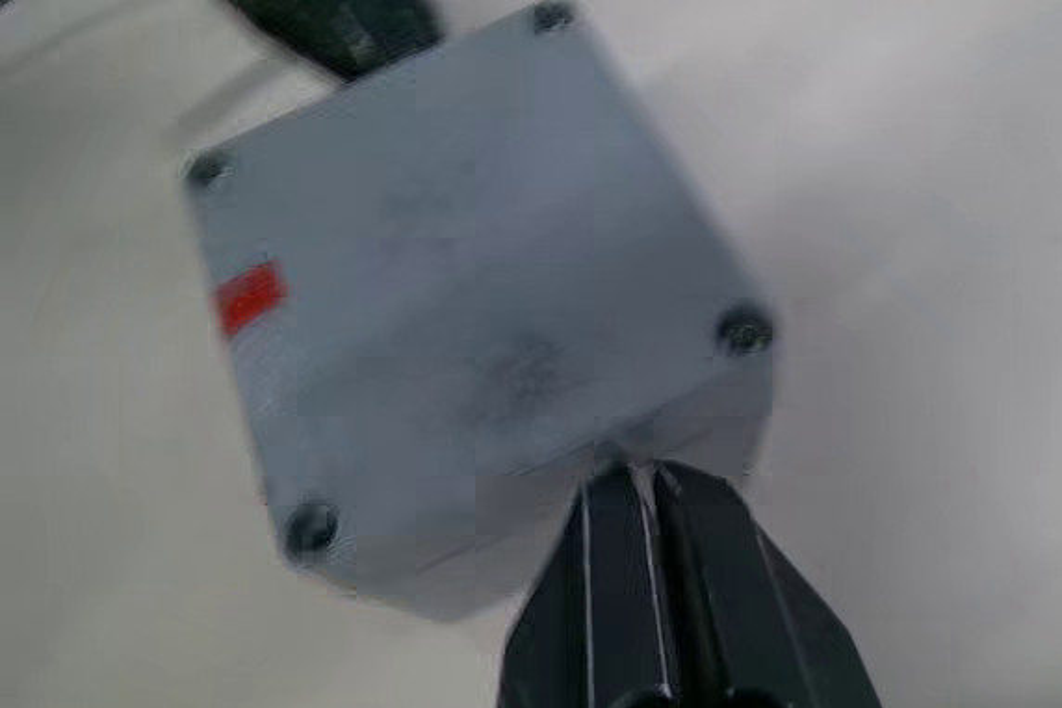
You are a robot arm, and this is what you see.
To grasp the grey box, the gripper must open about 65mm.
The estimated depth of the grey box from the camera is 98mm.
